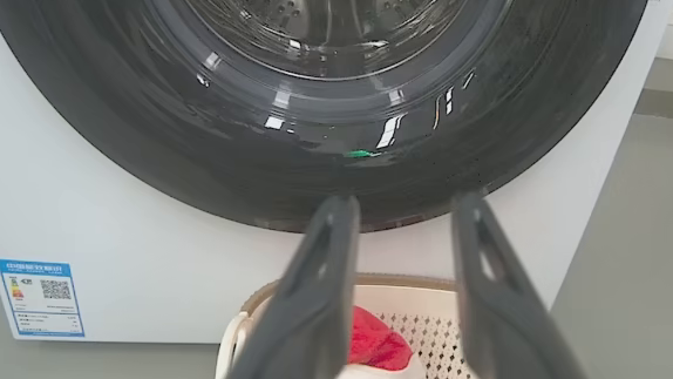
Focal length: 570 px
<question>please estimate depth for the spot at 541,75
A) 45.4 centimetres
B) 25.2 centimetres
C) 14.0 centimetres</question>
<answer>A</answer>
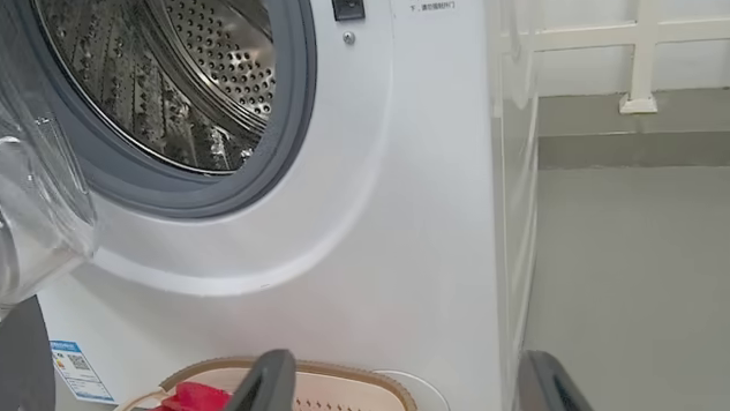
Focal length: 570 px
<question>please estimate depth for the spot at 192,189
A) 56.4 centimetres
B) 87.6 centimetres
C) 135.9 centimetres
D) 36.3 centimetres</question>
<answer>A</answer>
